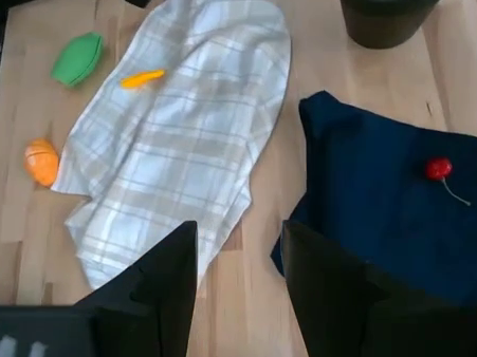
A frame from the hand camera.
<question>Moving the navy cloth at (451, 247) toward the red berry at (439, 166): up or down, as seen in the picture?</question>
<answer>Up</answer>
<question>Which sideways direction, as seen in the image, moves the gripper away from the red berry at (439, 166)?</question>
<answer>Left</answer>
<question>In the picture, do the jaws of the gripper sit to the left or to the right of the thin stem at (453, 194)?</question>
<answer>Left</answer>
